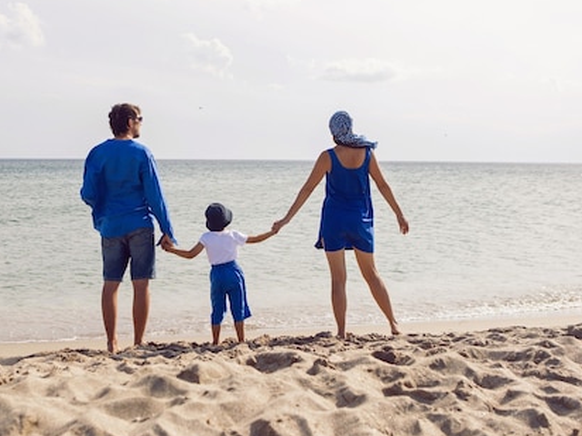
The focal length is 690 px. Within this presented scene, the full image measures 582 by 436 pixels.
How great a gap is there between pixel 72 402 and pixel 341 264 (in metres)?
2.70

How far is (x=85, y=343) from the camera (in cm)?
675

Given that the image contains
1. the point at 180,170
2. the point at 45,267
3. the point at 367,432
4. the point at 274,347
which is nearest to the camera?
the point at 367,432

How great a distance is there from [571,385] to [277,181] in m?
46.5

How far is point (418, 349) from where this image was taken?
5.01 metres

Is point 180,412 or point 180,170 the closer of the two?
point 180,412

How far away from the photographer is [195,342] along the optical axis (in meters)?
6.17

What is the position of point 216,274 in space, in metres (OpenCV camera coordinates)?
(-0.61, 0.46, 5.61)

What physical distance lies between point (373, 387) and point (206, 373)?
973mm

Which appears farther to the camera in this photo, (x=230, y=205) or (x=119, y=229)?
(x=230, y=205)

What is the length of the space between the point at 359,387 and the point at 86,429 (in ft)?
5.08

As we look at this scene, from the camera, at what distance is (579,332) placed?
5.84 meters

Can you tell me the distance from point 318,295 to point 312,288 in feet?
1.39

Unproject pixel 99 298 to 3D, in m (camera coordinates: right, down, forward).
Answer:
(-2.51, 1.06, 8.92)

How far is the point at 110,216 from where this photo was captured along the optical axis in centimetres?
521

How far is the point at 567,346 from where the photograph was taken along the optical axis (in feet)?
16.9

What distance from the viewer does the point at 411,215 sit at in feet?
74.3

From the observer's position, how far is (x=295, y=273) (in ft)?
35.7

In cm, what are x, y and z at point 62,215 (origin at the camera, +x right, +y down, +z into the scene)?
(-662, -8, 1963)

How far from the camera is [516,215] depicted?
22213mm

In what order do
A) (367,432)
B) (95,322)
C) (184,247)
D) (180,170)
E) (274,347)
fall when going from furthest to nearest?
1. (180,170)
2. (184,247)
3. (95,322)
4. (274,347)
5. (367,432)

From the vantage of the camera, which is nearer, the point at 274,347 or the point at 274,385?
the point at 274,385

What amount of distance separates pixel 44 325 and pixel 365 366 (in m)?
4.54
